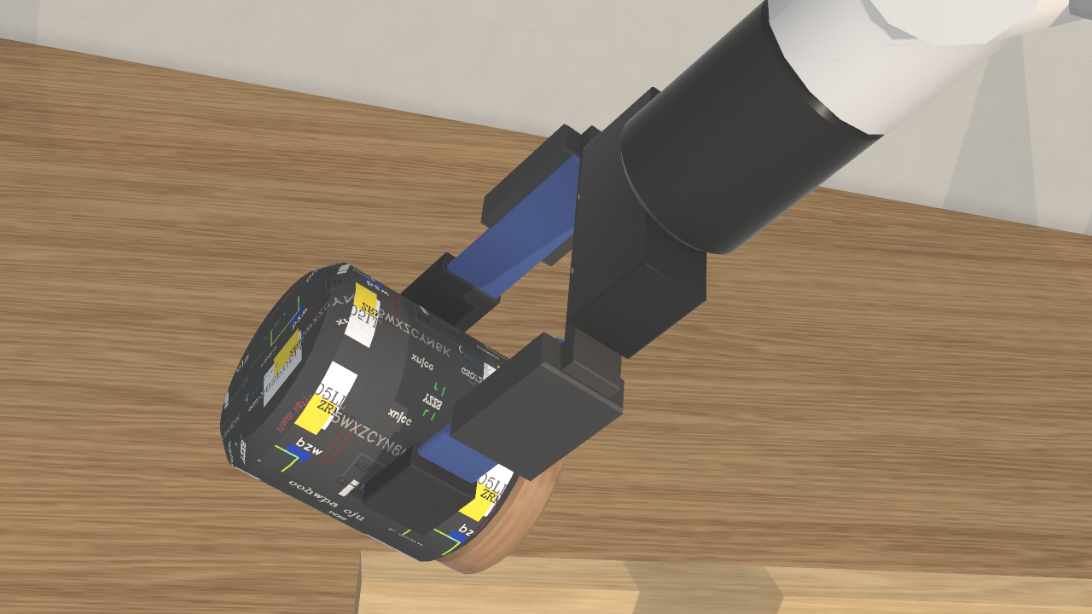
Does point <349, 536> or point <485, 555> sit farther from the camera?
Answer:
The more distant is point <349, 536>.
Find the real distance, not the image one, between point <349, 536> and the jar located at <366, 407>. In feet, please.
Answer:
Approximately 6.4 feet.
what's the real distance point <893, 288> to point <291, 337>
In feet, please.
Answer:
Around 9.5 feet, point to point.
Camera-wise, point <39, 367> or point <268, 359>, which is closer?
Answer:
Point <268, 359> is nearer.
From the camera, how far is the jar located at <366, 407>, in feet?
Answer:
Close to 1.8 feet.
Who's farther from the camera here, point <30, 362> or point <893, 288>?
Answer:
point <893, 288>
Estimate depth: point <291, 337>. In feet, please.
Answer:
It's 1.8 feet away.
